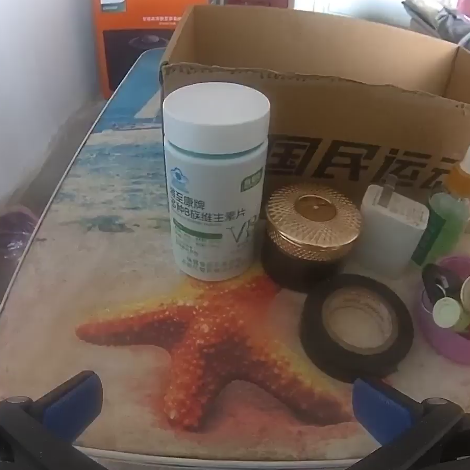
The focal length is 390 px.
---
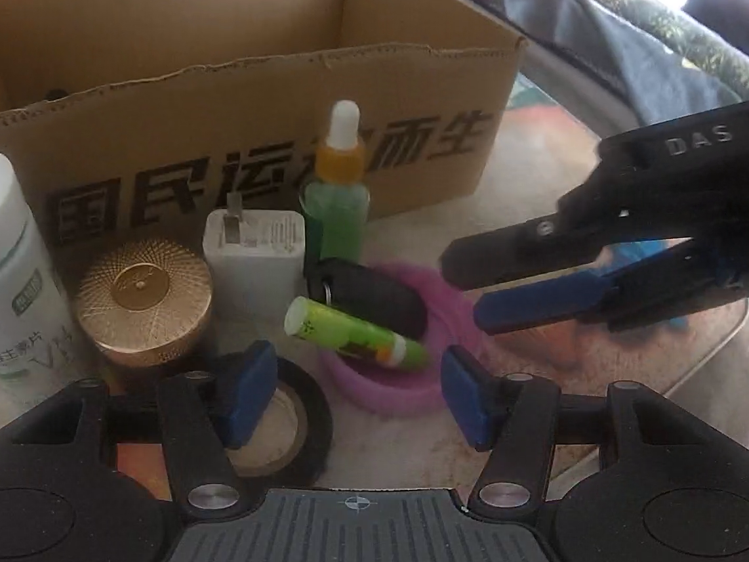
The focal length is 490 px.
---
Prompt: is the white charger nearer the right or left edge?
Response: left

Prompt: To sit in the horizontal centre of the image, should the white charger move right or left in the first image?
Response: left

